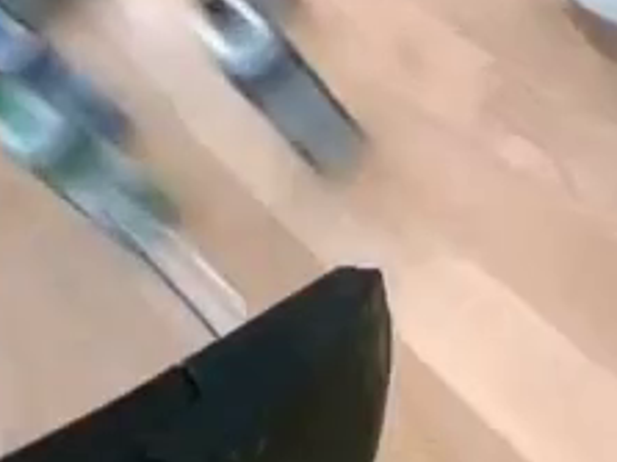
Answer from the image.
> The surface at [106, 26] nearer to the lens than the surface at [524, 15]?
No
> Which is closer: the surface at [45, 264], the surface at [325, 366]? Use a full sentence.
The surface at [45, 264] and the surface at [325, 366] differ in depth, and the closer of them is the surface at [325, 366].
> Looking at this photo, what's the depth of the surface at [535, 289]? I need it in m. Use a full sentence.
The surface at [535, 289] has a depth from the camera of 0.363 m.
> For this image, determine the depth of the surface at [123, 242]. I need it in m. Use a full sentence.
The camera is separated from the surface at [123, 242] by 0.493 m.
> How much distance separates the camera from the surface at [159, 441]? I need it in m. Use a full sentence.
In camera coordinates, the surface at [159, 441] has a depth of 0.067 m.
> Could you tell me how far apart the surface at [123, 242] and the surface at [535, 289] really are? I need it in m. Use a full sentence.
distance from the surface at [123, 242] to the surface at [535, 289] is roughly 0.224 m
